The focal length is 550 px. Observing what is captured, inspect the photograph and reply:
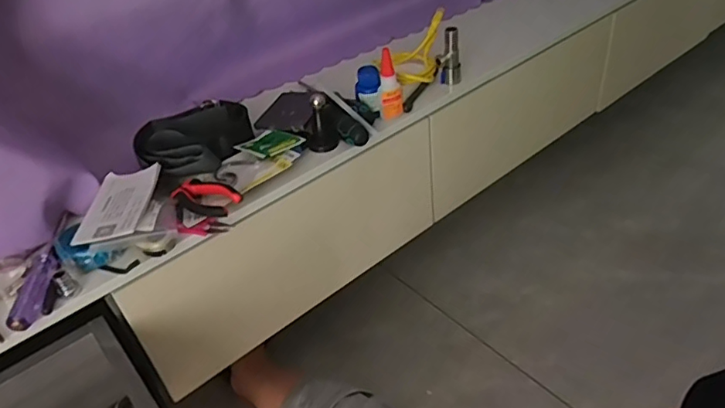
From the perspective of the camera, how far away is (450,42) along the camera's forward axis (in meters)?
0.82

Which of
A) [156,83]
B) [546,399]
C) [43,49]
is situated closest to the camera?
[43,49]

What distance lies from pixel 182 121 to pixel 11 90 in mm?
202

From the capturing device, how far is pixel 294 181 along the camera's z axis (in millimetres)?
714

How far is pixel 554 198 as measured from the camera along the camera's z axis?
132.6cm

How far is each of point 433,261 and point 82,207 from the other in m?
0.73

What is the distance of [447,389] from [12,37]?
2.748 feet

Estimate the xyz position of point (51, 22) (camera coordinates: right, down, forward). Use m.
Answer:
(-0.377, -0.220, 0.670)

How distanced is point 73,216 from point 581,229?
1.01 metres

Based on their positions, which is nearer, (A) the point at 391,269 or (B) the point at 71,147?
(B) the point at 71,147

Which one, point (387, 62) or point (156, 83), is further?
point (156, 83)

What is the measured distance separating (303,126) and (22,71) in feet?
1.11

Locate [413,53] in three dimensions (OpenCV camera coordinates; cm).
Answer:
(8.1, -23.7, 86.9)

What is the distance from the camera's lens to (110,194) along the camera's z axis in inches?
26.12

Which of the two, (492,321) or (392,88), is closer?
(392,88)

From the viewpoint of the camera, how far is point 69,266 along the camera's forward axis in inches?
23.78

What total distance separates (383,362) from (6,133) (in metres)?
0.71

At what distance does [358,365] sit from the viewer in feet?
3.31

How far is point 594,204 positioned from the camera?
1287 mm

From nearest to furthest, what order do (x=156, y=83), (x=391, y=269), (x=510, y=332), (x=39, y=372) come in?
(x=39, y=372)
(x=156, y=83)
(x=510, y=332)
(x=391, y=269)

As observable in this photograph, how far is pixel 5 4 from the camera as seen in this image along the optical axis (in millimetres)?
615

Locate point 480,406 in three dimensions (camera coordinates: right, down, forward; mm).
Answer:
(204, 349, 953)

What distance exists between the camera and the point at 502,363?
39.61 inches
